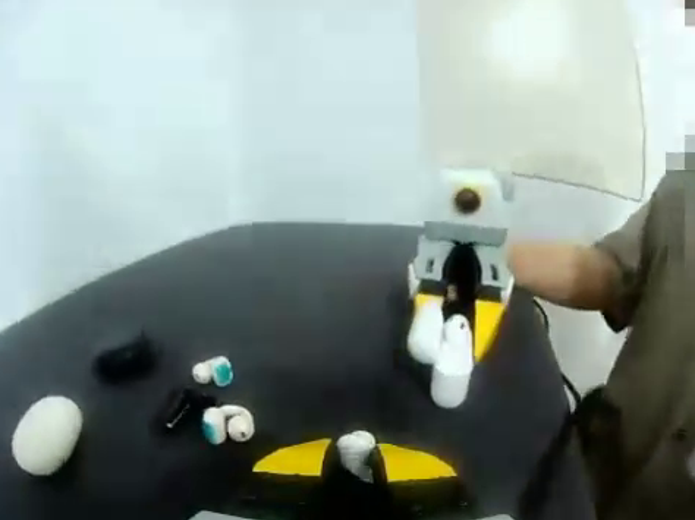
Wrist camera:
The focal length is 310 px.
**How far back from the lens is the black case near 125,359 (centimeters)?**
18.4 cm

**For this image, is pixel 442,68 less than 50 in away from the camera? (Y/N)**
Y

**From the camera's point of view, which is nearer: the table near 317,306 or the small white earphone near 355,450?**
The small white earphone

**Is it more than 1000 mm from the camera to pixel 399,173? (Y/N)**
N

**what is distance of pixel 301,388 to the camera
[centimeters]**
17.9 cm

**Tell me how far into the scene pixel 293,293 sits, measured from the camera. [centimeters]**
33.3 cm

